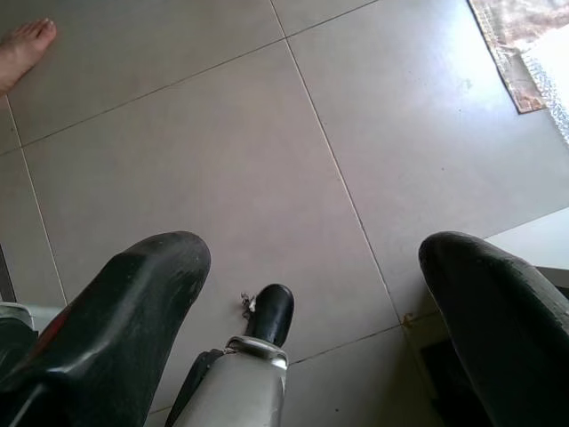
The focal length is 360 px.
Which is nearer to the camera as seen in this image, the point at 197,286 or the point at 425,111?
the point at 197,286

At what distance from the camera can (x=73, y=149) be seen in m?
0.750

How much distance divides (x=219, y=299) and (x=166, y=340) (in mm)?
626

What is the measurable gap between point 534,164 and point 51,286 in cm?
94.2

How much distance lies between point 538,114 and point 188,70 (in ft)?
2.201

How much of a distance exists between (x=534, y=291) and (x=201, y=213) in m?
0.660

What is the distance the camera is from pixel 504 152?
655 mm

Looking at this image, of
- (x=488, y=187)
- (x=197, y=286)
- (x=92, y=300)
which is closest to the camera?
(x=92, y=300)

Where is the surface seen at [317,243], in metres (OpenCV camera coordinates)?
(0.061, 0.057, 0.670)

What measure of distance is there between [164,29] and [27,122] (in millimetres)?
352

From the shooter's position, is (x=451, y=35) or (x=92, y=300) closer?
(x=92, y=300)

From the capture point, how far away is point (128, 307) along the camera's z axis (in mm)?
62

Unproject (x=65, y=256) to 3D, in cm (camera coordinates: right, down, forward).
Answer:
(-43.6, 8.7, 71.5)

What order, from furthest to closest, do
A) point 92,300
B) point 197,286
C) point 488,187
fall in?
point 488,187
point 197,286
point 92,300

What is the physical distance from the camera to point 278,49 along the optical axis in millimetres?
706

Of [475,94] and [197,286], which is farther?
[475,94]

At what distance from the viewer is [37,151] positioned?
755 mm

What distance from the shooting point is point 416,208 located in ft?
2.165

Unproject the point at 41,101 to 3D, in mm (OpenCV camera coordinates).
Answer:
(-518, -236, 765)

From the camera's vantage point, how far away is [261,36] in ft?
2.336

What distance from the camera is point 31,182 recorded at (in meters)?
0.747

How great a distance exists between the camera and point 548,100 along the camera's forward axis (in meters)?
0.661

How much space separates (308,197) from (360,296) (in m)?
0.203
